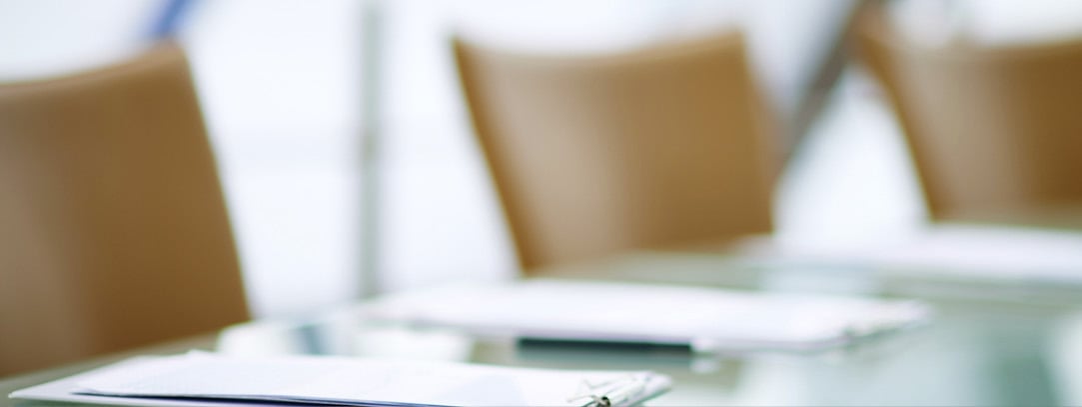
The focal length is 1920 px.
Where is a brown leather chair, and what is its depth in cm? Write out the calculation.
Location: (622, 146)
Edges: (478, 135), (776, 157)
Size in the image = √((776 - 478)² + (157 - 135)²) = 299 px
Real size ≈ 40.0 cm
Distance = focal length · real size / size in the image = 1920 · 40.0 / 299 = 256.9 cm
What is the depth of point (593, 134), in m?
2.538
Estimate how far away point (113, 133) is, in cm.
197.7
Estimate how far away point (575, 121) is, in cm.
252.1
